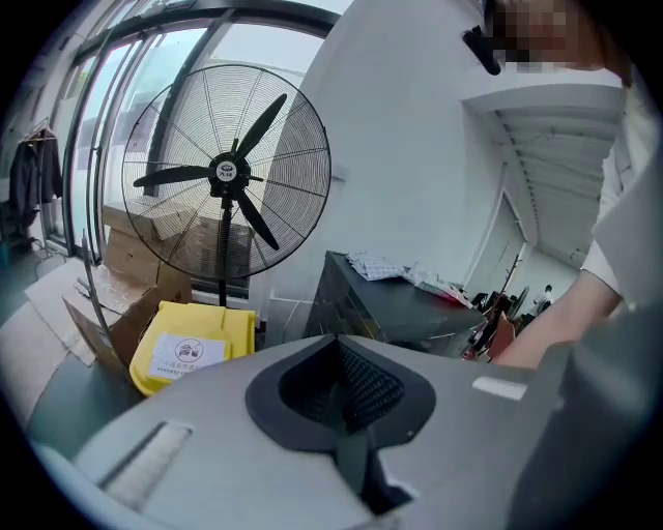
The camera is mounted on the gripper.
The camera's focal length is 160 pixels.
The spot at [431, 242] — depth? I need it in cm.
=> ~117.8 cm
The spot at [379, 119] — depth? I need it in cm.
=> ~70.6 cm
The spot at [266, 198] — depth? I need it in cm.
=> ~53.6 cm
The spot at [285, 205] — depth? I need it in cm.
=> ~57.3 cm
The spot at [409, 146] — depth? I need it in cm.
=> ~81.4 cm
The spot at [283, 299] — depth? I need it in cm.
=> ~79.2 cm
